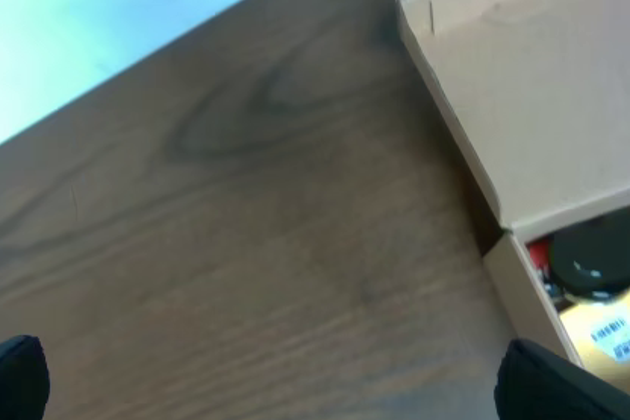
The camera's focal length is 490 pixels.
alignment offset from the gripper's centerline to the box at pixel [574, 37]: 17 centimetres right and 3 centimetres up
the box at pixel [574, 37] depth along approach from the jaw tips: 21 centimetres
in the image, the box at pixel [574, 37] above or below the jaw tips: above
